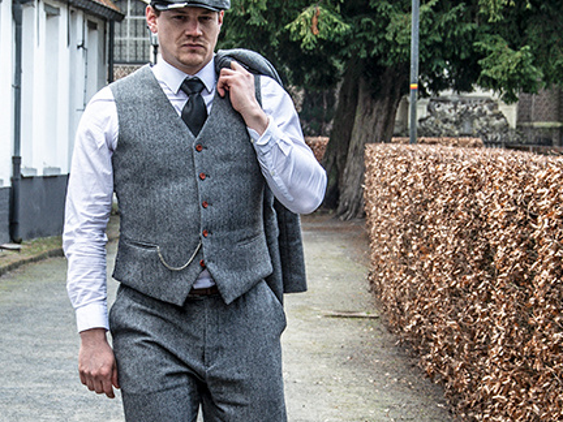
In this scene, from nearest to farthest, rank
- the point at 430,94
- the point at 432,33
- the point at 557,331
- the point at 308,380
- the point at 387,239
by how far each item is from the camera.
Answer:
the point at 557,331
the point at 308,380
the point at 387,239
the point at 432,33
the point at 430,94

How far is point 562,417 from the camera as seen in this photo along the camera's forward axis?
23.5 ft

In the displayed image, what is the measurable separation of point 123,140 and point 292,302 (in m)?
11.5

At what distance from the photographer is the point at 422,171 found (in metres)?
11.6

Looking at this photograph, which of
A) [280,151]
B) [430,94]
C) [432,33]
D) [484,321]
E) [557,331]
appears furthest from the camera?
[430,94]

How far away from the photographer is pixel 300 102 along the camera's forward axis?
5351cm

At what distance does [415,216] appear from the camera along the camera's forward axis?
458 inches

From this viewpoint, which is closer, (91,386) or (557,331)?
(91,386)

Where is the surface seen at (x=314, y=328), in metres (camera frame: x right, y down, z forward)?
(0.29, 1.01, 13.90)

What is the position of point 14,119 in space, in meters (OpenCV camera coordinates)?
(-3.80, -1.31, 23.00)

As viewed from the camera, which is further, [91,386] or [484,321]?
[484,321]

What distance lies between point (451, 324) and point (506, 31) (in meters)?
18.8

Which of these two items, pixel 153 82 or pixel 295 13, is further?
pixel 295 13

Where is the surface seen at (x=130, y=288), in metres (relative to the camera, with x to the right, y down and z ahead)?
(-0.43, 0.22, 4.57)

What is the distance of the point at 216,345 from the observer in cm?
449

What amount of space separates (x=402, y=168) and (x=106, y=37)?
19801 mm

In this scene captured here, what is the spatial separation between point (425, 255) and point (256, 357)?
6474 millimetres

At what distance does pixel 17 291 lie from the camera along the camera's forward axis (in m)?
16.8

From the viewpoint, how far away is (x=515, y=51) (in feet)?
90.3

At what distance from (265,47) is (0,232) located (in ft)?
29.1

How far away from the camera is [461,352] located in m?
9.54

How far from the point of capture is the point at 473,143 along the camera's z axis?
20394mm

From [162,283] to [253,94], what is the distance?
59 centimetres
